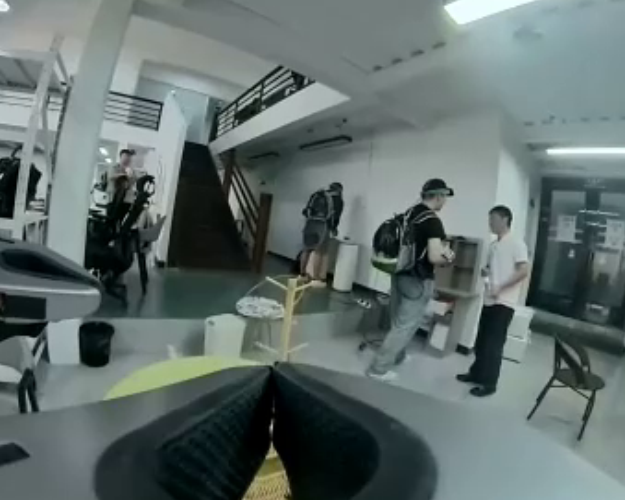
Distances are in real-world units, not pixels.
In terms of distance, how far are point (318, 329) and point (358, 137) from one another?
3.136m

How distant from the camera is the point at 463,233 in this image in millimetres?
3114

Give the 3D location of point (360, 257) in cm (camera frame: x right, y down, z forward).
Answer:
(74.1, 11.7, 431.2)

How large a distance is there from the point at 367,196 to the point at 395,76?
202.0 centimetres

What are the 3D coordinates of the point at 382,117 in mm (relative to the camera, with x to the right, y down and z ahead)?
(1038, -1879, 3708)

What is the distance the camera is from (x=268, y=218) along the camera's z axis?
14.250 feet

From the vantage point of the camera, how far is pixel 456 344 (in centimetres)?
305.2

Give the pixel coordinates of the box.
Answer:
(260,491)

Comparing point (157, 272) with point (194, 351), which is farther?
point (157, 272)

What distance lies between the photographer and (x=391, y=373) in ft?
7.648

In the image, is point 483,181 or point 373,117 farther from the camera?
point 373,117

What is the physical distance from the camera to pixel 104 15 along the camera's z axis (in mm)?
1167

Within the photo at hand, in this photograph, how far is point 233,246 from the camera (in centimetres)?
460.7

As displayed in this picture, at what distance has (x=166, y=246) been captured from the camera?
11.522ft

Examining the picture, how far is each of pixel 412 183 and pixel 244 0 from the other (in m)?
2.920

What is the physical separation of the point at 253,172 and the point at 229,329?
455.6 centimetres

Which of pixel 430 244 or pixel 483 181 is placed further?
pixel 483 181

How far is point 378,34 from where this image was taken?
1963 mm
